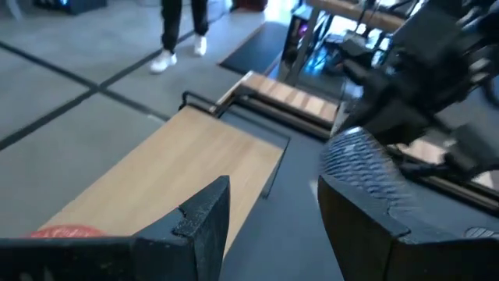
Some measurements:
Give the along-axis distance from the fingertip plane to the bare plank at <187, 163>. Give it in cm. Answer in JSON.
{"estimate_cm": 25}
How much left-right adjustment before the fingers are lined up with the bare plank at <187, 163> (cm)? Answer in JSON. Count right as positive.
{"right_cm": -11}
